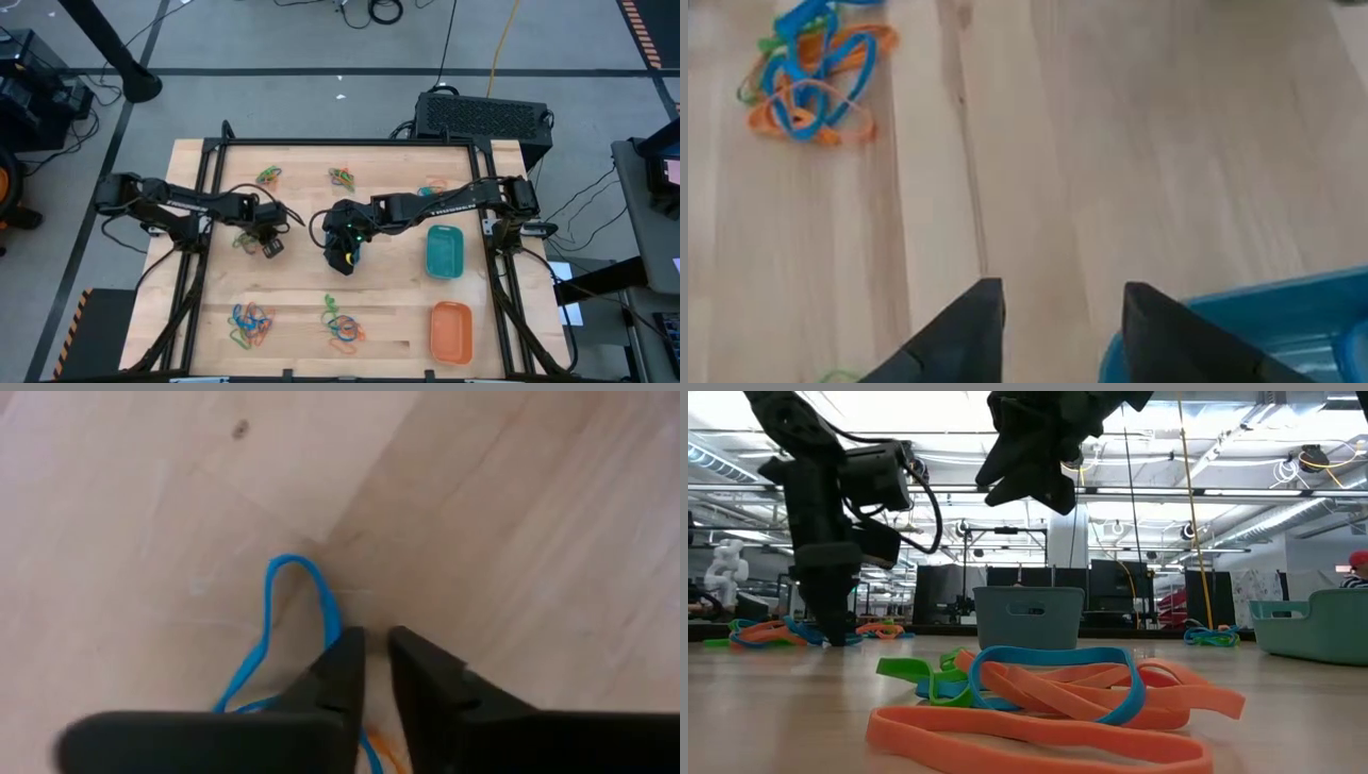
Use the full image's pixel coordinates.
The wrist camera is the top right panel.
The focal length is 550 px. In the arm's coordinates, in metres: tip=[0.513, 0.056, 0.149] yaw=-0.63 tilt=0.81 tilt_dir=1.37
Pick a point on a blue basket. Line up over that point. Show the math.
Blue basket: pixel (1355, 349)
Going straight down, the gripper lands at: (1178, 361)
Gap right in the image ≈ 0.066 m
Gap up in the image ≈ 0.001 m
Image right, in the arm's axes = (cos(yaw), sin(yaw)) = (cos(-0.63), sin(-0.63)) = (0.808, -0.589)
Image up, in the arm's axes = (-sin(yaw), cos(yaw)) = (0.589, 0.808)
Move = gap right × image right + gap up × image up = 0.066 × (0.808, -0.589) + 0.001 × (0.589, 0.808) = (0.054, -0.038) m
Target = tip + move = (0.513, 0.056) + (0.054, -0.038) = (0.567, 0.018) m
Length of the move = √(0.054² + (-0.038)²) = 0.066 m
Lined up to begin with (within 0.02 m)? 0.066 ≥ 0.02, so no
